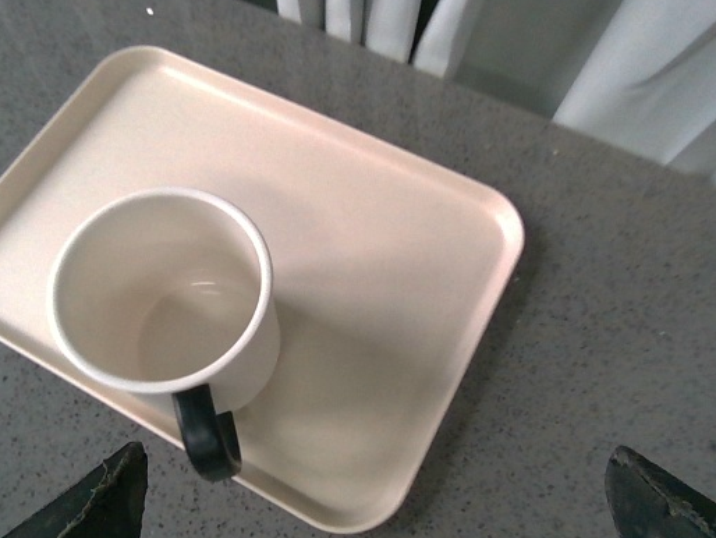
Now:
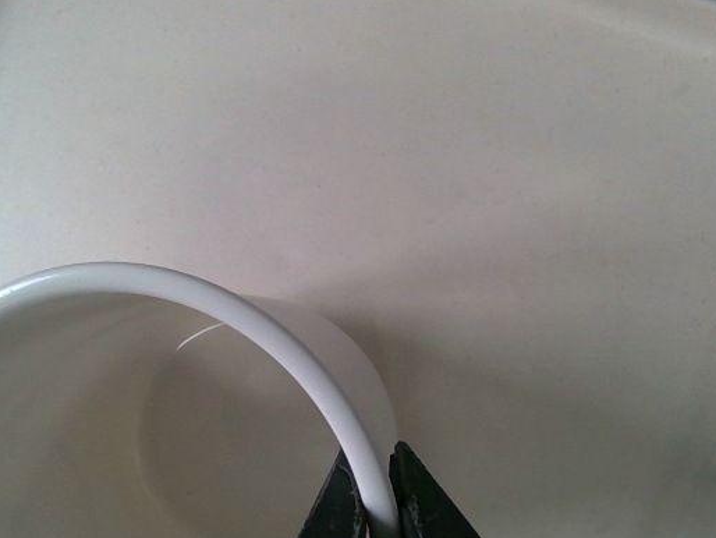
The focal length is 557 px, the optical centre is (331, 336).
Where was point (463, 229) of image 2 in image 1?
[324, 255]
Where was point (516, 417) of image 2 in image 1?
[341, 350]
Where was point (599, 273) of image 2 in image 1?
[391, 283]
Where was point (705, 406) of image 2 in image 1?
[441, 353]
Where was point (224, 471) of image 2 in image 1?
[169, 363]
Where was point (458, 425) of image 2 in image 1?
[309, 352]
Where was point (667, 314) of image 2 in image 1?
[424, 306]
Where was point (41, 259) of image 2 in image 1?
hidden
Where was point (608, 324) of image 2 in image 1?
[394, 308]
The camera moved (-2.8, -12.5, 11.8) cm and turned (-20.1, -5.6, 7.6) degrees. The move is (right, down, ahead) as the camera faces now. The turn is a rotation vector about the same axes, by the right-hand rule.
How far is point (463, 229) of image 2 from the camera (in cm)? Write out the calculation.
Match in image 1: (324, 255)
Lens distortion: small
Corrected for the turn = (324, 255) rotated by (20.1, 5.6, -7.6) degrees = (355, 33)
Shift in y = 33 - 229 = -196 px
Pixels from centre = 33 - 336 = -303 px
Depth = (focal length * move down - pixels from centre * move ahead) / shift = (557 * (-12.5) - (-303) * 11.8) / (-196) = (-6962.5 - (-3575.4)) / (-196) = -3387.1 / (-196) = 17.3 cm
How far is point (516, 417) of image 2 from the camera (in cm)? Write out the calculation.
Match in image 1: (341, 350)
Lens distortion: small
Corrected for the turn = (341, 350) rotated by (20.1, 5.6, -7.6) degrees = (386, 142)
Shift in y = 142 - 417 = -275 px
Pixels from centre = 142 - 336 = -194 px
Depth = (focal length * move down - pixels from centre * move ahead) / shift = (557 * (-12.5) - (-194) * 11.8) / (-275) = (-6962.5 - (-2289.2)) / (-275) = -4673.3 / (-275) = 17.0 cm
